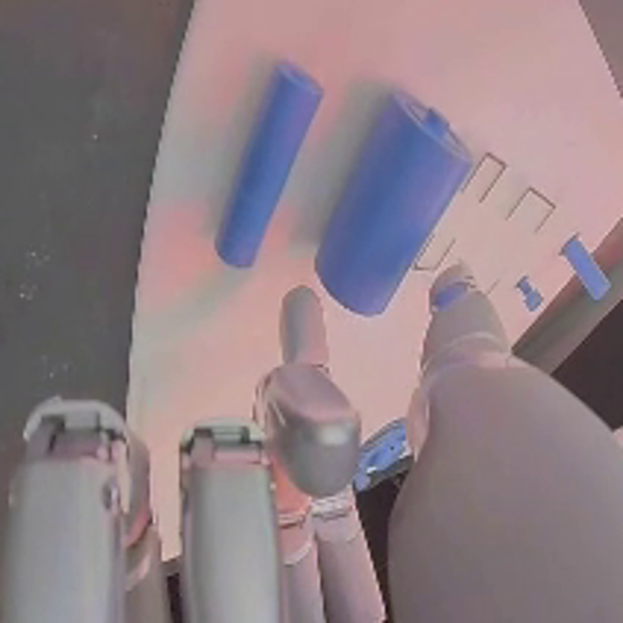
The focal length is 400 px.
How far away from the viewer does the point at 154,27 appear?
0.088 metres

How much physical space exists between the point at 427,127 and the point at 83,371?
13.9 centimetres

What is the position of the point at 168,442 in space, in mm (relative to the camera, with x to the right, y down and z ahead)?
(-74, 50, 192)

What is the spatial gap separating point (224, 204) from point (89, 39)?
0.187 feet

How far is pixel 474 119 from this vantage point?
147 millimetres

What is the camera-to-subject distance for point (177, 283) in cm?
13.6

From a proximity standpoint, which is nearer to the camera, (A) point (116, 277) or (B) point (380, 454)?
(A) point (116, 277)

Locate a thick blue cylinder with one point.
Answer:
(395, 201)

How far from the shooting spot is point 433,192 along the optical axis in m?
0.115

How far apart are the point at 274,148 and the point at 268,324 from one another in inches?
3.17

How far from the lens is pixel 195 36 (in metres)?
0.090

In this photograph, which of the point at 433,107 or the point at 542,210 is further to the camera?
the point at 542,210

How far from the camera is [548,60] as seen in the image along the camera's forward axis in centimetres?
13.9

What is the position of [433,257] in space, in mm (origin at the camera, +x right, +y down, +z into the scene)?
(56, -21, 179)

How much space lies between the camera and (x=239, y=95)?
0.105 metres

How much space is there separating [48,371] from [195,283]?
62 millimetres

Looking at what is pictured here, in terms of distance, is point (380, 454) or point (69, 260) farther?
point (380, 454)

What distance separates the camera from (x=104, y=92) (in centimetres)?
9.2
